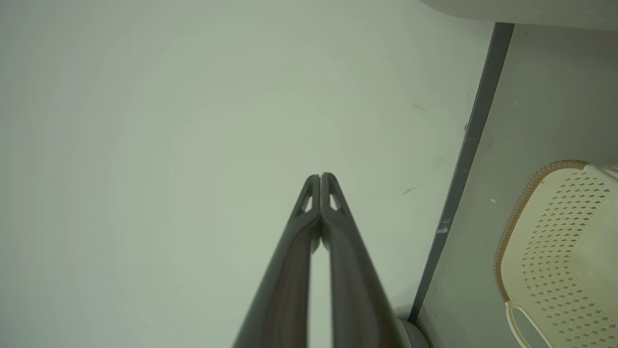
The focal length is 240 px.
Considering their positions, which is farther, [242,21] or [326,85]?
[326,85]

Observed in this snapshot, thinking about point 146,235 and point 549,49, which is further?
point 146,235

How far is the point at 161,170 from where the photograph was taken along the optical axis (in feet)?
1.830

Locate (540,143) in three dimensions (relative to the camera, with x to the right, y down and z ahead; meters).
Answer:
(0.433, -0.053, 0.439)

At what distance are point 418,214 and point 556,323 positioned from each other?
17.34 inches

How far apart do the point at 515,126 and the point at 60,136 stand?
94.3 centimetres

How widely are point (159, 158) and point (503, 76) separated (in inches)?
30.43

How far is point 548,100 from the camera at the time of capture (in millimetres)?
411

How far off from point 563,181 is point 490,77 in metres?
0.301

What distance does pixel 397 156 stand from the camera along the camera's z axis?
629mm

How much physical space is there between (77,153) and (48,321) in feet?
2.008

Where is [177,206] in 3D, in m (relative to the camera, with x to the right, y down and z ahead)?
(-0.347, 0.091, 0.627)

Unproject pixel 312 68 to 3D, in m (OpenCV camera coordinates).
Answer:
(0.006, -0.204, 0.477)

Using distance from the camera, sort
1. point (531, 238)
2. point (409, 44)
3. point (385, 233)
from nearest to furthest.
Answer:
point (531, 238), point (409, 44), point (385, 233)

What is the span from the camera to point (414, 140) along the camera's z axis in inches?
23.88

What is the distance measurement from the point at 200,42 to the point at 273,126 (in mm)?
207

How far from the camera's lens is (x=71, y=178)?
20.56 inches

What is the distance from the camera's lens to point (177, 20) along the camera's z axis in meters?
0.397

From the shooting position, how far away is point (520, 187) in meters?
0.493

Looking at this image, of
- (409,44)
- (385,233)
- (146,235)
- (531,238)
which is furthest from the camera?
(385,233)

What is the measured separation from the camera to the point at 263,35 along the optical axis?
0.432 metres

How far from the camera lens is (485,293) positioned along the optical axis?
63.3 centimetres
